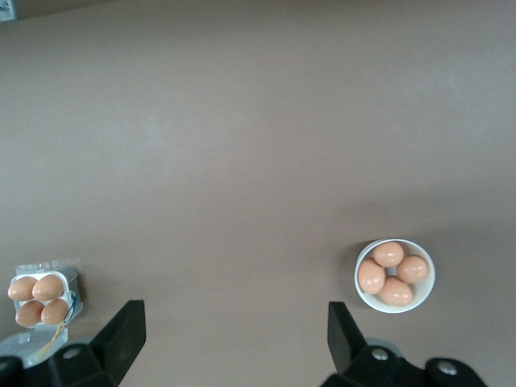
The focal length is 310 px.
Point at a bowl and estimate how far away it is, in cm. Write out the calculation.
Location: (422, 289)
Edges: (354, 276), (434, 276)
Apparent size = 434 - 354 = 80 px
Real size ≈ 11.9 cm
Distance from the camera = focal length × real size / apparent size = 310 × 11.9 / 80 = 46.1 cm
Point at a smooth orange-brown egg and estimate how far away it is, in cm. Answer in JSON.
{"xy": [54, 312], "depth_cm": 51.1}
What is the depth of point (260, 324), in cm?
55.2
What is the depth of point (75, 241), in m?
0.563
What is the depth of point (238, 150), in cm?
51.8
